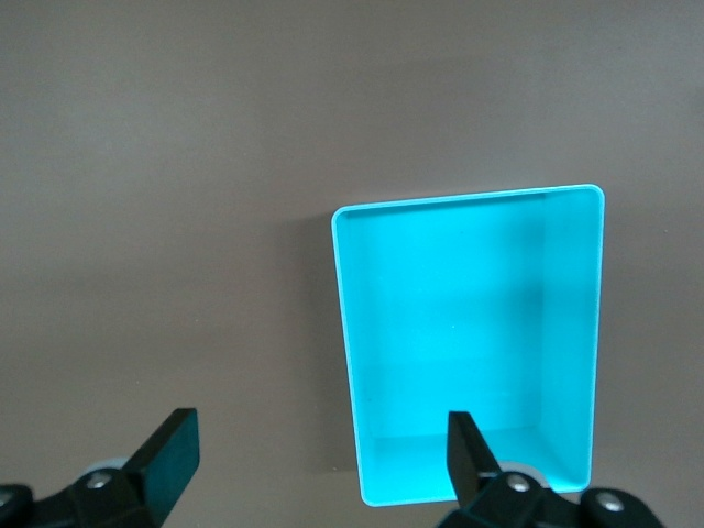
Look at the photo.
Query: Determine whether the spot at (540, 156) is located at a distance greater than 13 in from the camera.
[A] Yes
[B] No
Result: A
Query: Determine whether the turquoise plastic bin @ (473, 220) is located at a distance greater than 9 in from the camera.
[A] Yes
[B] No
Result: A
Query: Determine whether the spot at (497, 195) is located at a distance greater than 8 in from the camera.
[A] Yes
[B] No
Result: A
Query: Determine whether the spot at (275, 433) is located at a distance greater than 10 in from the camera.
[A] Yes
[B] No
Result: A
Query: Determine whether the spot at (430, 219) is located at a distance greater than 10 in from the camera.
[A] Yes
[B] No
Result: A
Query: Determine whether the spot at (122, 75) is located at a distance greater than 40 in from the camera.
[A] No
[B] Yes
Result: A
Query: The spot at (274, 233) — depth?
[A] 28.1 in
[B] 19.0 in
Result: B
